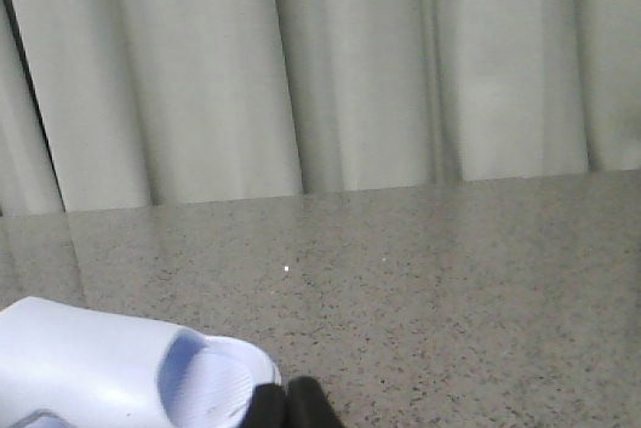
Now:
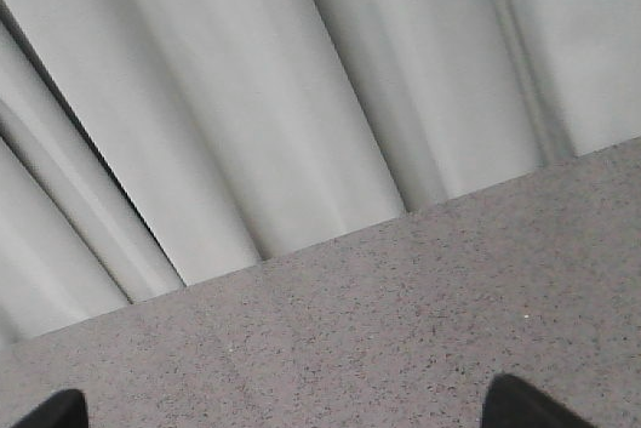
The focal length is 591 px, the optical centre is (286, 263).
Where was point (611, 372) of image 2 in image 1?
[446, 296]
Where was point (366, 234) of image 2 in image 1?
[261, 201]
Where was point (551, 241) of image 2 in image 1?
[423, 222]
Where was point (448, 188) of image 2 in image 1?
[346, 182]
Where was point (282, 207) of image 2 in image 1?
[188, 161]
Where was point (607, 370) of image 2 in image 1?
[443, 294]
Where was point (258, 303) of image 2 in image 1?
[135, 229]
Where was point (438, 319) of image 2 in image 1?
[304, 254]
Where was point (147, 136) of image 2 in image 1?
[75, 38]
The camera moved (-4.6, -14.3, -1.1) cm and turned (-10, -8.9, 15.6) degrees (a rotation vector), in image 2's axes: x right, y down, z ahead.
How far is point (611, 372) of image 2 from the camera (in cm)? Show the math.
Match in image 1: (446, 296)
Lens distortion: small
Corrected for the turn = (446, 296) rotated by (10, 8.9, -15.6) degrees = (540, 132)
Shift in y = 132 - 372 = -240 px
Pixels from centre = 132 - 263 = -131 px
Depth = (focal length * move down - pixels from centre * move ahead) / shift = (591 * (-14.3) - (-131) * (-1.1)) / (-240) = (-8451.3 - 144.1) / (-240) = -8595.4 / (-240) = 35.8 cm
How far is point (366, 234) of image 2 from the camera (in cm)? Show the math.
Match in image 1: (261, 201)
Lens distortion: small
Corrected for the turn = (261, 201) rotated by (10, 8.9, -15.6) degrees = (322, 91)
Shift in y = 91 - 234 = -143 px
Pixels from centre = 91 - 263 = -172 px
Depth = (focal length * move down - pixels from centre * move ahead) / shift = (591 * (-14.3) - (-172) * (-1.1)) / (-143) = (-8451.3 - 189.2) / (-143) = -8640.5 / (-143) = 60.4 cm
